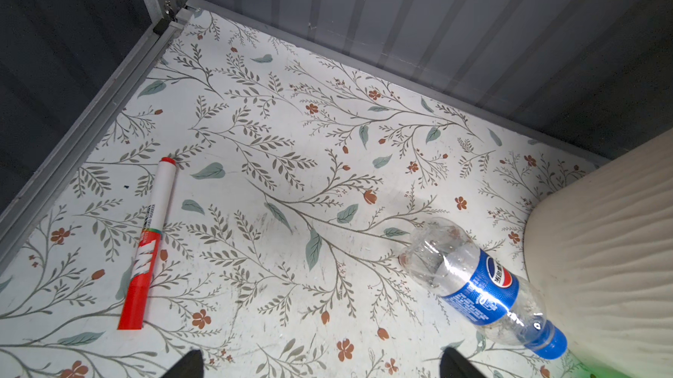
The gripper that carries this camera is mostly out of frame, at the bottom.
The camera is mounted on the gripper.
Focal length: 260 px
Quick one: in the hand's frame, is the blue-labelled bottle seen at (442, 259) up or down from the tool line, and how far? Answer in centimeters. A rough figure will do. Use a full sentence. The TCP, moving up or down in the gripper's frame to center on the blue-labelled bottle seen at (442, 259), needs to go 4 cm down.
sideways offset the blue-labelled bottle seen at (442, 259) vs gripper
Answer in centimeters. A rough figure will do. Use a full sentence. Laterally, the blue-labelled bottle seen at (442, 259) lies away from the gripper tips by 11 cm to the right.
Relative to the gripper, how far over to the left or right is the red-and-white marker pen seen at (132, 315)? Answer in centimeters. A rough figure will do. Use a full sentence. Lining my fingers up with the red-and-white marker pen seen at (132, 315) takes a sideways move of 14 cm to the left.
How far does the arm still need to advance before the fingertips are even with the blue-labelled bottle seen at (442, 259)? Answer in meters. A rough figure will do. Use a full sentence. The along-axis distance from the fingertips to the blue-labelled bottle seen at (442, 259) works out to 0.12 m.
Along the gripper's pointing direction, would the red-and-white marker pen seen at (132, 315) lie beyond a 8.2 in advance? no
